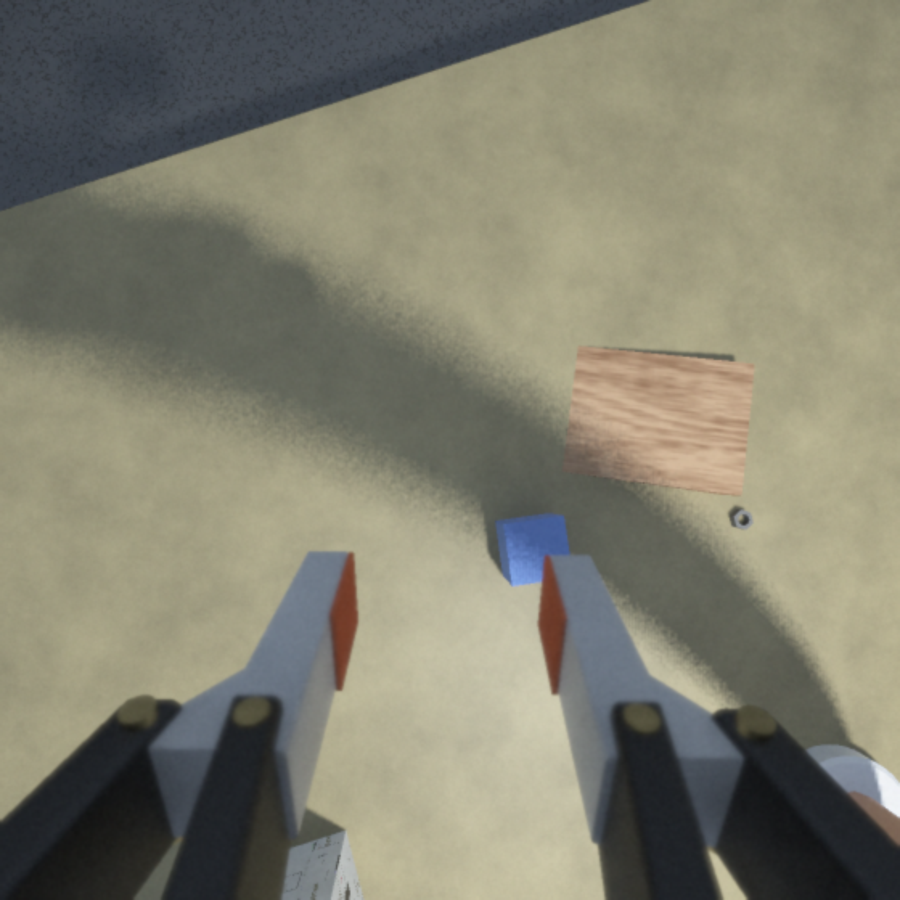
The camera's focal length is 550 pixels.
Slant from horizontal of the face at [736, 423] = 10°
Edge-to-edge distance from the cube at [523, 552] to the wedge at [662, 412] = 31 millimetres
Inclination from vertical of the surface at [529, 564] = 90°
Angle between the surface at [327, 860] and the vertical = 0°
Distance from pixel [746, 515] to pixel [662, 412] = 96 millimetres
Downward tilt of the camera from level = 85°
